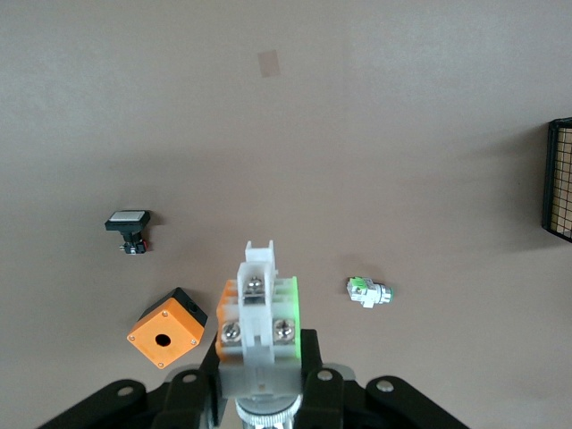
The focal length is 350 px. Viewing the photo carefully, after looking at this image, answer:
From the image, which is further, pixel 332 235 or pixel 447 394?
pixel 447 394

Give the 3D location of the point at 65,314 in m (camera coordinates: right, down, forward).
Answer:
(-0.351, 0.151, 0.540)

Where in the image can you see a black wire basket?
(559,192)

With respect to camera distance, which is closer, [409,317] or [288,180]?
[288,180]

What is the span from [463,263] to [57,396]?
2.324 feet

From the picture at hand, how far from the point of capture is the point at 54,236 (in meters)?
0.497

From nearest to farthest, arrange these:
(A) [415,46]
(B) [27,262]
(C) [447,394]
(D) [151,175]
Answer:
1. (A) [415,46]
2. (D) [151,175]
3. (B) [27,262]
4. (C) [447,394]

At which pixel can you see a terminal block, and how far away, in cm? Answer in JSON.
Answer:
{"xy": [257, 304], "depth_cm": 12.0}

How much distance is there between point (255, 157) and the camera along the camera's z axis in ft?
1.529

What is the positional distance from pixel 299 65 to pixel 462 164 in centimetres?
25.8

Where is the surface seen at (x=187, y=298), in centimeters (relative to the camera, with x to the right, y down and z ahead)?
(-15.5, 12.2, 52.8)

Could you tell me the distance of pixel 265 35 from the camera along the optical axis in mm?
418

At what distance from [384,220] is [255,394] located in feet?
1.325

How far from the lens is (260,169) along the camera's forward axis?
471mm

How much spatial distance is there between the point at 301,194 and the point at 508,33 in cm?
32.5

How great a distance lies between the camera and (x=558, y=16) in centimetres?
41.8

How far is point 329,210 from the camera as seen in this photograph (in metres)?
0.492

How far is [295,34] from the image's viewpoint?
0.418 m

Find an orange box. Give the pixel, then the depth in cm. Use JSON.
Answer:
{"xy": [165, 328], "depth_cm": 47.8}

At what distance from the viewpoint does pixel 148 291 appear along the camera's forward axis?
529mm
